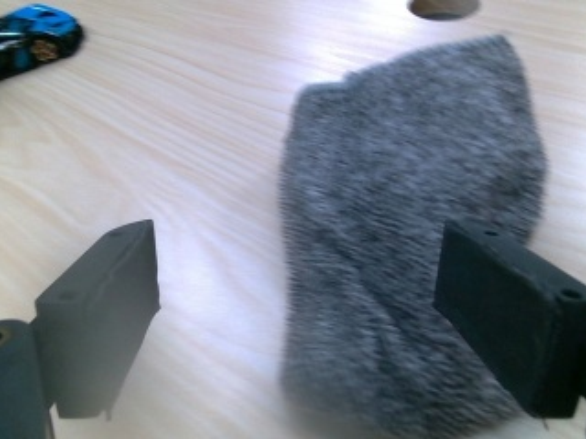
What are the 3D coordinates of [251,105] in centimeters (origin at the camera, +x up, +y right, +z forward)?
(7.1, -2.6, 24.6)

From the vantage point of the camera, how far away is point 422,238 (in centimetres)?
14.0

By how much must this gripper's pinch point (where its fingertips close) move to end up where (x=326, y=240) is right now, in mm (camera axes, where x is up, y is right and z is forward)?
(-2, 13, 46)

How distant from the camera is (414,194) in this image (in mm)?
154

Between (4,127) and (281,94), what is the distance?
0.194 metres

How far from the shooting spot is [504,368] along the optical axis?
0.079 m

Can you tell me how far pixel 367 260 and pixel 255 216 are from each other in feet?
0.207

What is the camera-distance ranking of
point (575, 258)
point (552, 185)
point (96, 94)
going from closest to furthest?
point (575, 258), point (552, 185), point (96, 94)

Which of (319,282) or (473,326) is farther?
(319,282)

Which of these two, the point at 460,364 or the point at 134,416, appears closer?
the point at 460,364

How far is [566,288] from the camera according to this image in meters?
0.070

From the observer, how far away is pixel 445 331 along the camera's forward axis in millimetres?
118

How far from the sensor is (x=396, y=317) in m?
0.129

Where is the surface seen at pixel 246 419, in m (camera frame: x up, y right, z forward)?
(-0.069, -0.016, 0.136)

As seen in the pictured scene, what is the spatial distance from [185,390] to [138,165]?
13.3 cm

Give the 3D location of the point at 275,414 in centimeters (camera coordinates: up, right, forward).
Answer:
(-6.7, -0.6, 13.6)

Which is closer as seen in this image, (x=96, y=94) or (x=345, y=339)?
(x=345, y=339)

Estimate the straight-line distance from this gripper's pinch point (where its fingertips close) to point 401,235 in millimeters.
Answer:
54

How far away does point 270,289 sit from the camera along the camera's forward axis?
0.545ft

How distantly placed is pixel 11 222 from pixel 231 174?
12.3cm

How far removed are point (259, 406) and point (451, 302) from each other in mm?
79

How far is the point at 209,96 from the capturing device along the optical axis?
258 mm

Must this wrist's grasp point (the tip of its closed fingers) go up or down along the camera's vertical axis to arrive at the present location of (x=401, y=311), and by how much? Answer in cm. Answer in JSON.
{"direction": "down", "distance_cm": 2.3}

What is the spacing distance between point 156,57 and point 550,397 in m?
0.312

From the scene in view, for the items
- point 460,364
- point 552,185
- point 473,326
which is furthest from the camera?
point 552,185

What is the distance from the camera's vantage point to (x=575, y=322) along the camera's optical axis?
0.222ft

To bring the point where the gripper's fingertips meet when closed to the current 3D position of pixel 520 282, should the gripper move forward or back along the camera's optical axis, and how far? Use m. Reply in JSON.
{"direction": "back", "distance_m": 0.038}
